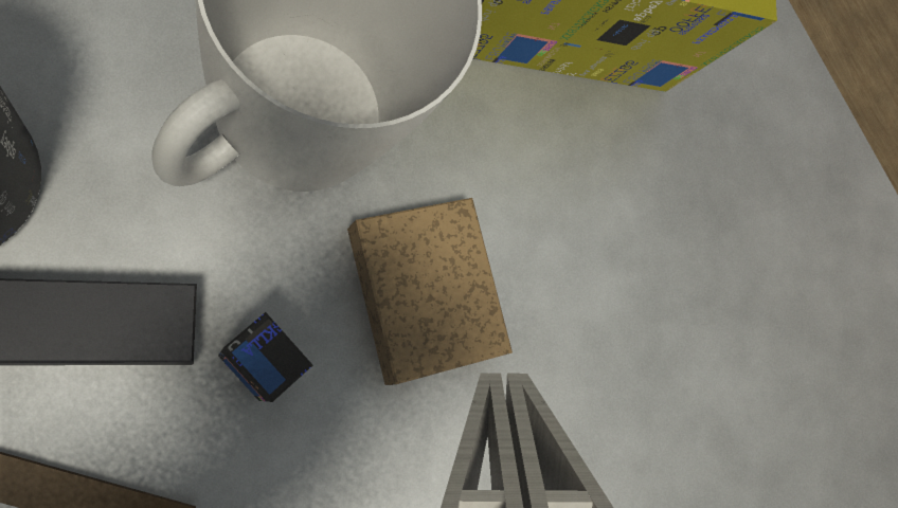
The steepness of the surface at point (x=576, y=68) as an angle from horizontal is 90 deg.
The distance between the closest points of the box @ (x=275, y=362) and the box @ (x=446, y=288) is 3.5 cm.
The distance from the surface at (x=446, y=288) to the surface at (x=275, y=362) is 8.5 cm.
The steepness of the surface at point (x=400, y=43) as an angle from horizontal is 85 deg.
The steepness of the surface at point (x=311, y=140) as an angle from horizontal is 88 deg.
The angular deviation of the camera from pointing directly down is 21 deg.
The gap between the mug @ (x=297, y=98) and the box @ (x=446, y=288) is 1.7 cm.
